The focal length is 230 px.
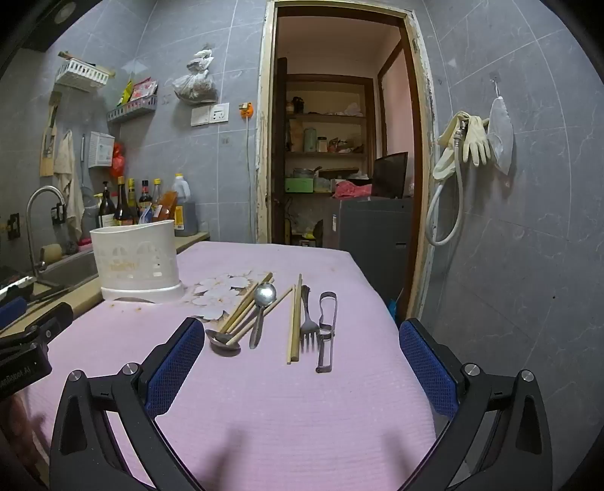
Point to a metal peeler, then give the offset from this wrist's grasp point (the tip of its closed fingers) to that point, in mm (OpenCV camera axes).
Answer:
(327, 329), offset (33, 58, 146)

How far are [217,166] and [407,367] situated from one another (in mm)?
920

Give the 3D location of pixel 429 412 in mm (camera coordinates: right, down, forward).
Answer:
(111, 137, 140)

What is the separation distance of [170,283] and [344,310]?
282 millimetres

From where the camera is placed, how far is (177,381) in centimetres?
7.4

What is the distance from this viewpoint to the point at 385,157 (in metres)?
1.469

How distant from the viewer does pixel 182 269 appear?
48.4 cm

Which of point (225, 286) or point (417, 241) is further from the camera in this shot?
point (417, 241)

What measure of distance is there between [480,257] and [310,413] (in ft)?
2.767

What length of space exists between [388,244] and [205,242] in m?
1.025

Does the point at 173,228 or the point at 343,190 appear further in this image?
the point at 343,190

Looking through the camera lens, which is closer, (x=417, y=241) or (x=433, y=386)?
(x=433, y=386)

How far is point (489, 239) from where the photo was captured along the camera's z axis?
617mm

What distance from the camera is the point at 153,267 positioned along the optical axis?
0.323 meters

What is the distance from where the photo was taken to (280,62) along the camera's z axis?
141.4 centimetres

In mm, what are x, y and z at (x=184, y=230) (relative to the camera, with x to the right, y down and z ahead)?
(-444, -85, 818)

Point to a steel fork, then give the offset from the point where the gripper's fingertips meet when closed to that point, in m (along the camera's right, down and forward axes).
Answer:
(308,321), offset (0.010, 0.054, 0.165)

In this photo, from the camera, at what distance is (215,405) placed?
15.7 cm

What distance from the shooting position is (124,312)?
28.2 cm
